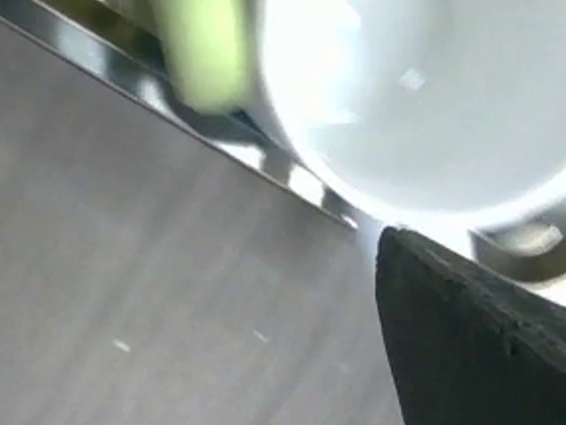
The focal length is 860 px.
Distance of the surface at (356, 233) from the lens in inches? 11.3 in
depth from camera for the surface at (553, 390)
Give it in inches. 3.7 in
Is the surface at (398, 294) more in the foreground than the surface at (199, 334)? Yep
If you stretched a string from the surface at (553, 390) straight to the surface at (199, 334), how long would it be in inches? 7.7 in
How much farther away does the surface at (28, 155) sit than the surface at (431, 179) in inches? 1.5 in
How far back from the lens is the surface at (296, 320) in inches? 11.4 in
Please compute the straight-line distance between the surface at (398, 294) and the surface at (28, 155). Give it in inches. 5.8 in
